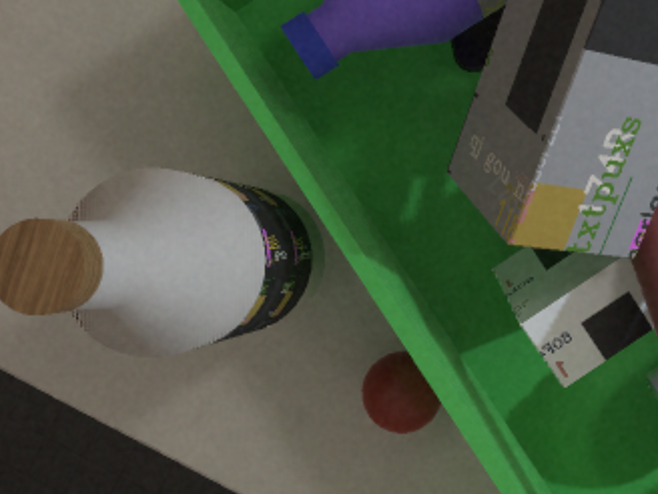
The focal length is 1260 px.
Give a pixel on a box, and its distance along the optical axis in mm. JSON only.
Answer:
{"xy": [588, 93], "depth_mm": 500}

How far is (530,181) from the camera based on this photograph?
1.690ft

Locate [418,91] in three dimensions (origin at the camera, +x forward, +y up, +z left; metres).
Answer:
(0.685, 0.085, -0.049)

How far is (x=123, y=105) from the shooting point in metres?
0.715

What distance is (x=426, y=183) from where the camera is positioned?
2.245 feet

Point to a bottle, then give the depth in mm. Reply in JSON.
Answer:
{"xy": [163, 262], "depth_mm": 472}

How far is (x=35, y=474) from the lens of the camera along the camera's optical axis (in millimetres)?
1382

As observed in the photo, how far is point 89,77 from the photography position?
2.357 ft

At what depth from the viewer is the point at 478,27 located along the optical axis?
2.203ft

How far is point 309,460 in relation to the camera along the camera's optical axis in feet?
2.289

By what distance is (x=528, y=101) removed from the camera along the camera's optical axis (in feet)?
1.714
